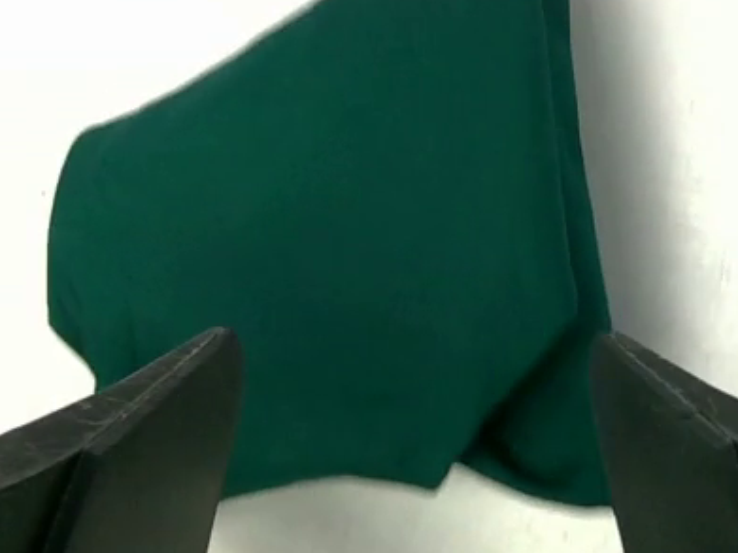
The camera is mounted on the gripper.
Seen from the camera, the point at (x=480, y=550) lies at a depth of 0.316 meters.
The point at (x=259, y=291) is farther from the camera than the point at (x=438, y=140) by 0.047 meters.
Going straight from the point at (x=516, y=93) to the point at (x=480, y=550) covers 0.190 meters.
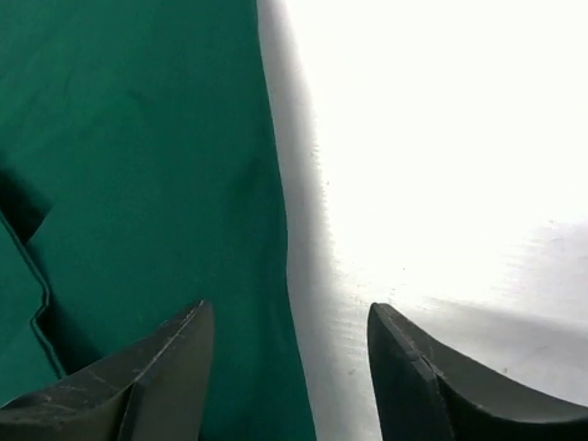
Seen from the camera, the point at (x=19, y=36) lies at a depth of 0.348 meters.
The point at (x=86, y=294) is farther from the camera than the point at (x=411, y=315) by 0.053 meters.
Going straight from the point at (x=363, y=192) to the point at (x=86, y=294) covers 0.170 meters.
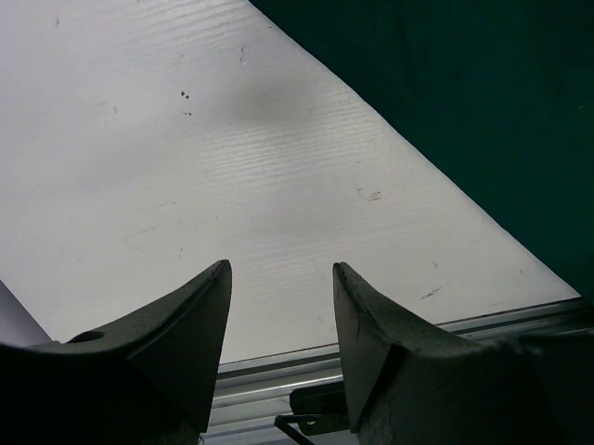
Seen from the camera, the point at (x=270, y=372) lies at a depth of 0.342 meters.
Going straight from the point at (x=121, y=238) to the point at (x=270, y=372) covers 0.183 meters.
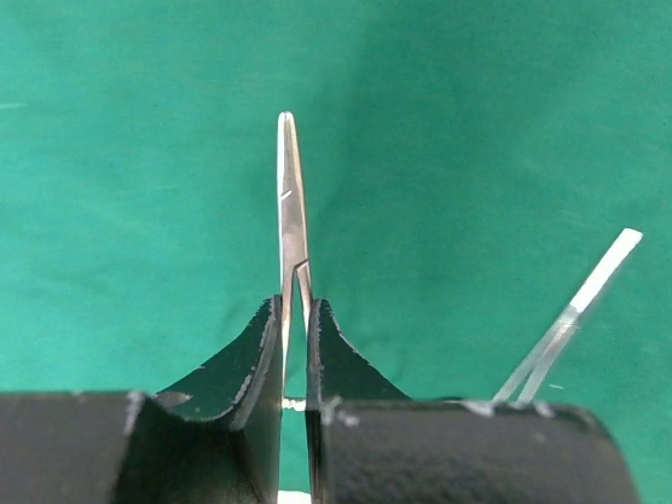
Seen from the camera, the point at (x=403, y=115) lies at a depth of 0.165 meters.
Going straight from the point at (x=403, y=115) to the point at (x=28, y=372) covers 0.225 meters.
